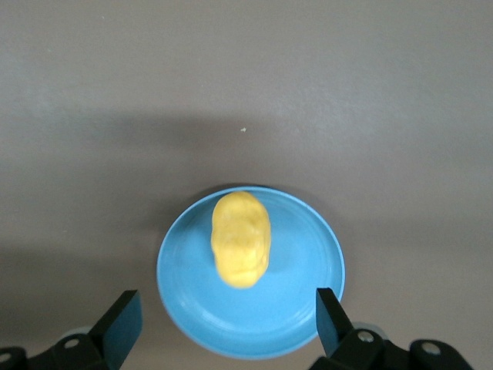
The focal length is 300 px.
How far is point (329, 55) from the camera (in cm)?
28.7
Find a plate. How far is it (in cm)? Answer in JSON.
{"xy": [308, 308], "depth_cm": 33.2}
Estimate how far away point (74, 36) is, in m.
0.294
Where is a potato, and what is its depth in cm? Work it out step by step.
Location: (241, 240)
Opposite edges: (241, 191), (241, 287)
Span in pixels = 287 - 191 = 96 px
Physical span: about 9.1 cm
Distance = focal length * physical span / span in pixels = 300 * 9.1 / 96 = 28.4 cm
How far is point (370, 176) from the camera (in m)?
0.308
